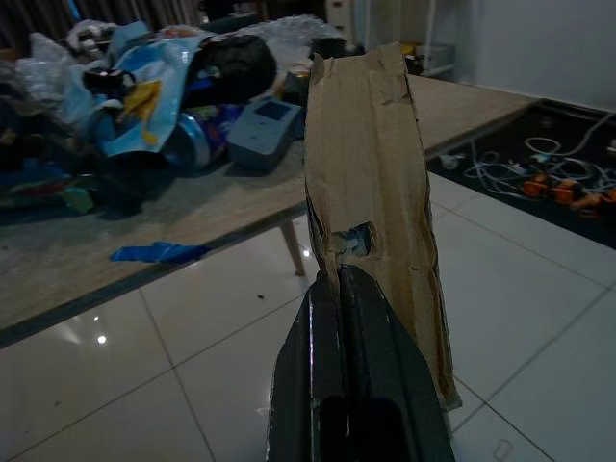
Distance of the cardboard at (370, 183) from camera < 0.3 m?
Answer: Yes.
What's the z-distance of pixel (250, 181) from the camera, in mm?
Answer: 357 mm.
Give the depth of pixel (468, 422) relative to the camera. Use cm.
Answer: 86.1 cm.
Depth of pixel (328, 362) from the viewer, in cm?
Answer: 7.3 cm.
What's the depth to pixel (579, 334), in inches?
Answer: 39.3 in.
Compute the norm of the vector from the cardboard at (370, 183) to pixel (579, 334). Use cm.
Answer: 113.4 cm.
